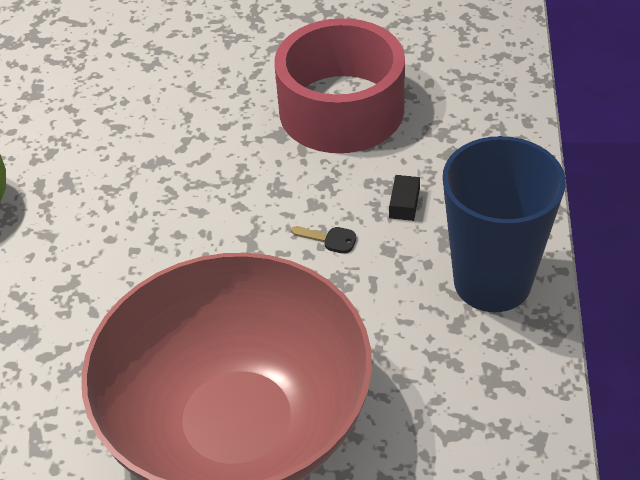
(1) How far would I have to move to get from the cup at (499, 192) to point (501, 283) in a straight line (cm)? Number only.
Solution: 5.9
(2) How far would I have to move to get from the bowl at (227, 371) to the block at (404, 197) in a straight line (cm)? Number only.
Solution: 17.2
(3) How far would I have to move to get from point (473, 351) to point (481, 3) in a straight line (cm)? Number only.
Solution: 34.5
(4) How far would I have to move to get from point (237, 428) to point (577, 40) in a straight line (cm)? Number only.
Solution: 170.5
(5) How far would I have to move to get from point (175, 385) to point (377, 465) in a straight line (cm)? Number only.
Solution: 12.9
(6) What is the distance between the camera and the cup at (499, 192) (cm)? Number only.
Solution: 69.0
(7) which is nearer, the bowl at (227, 371) or point (481, 3)
Solution: bowl at (227, 371)
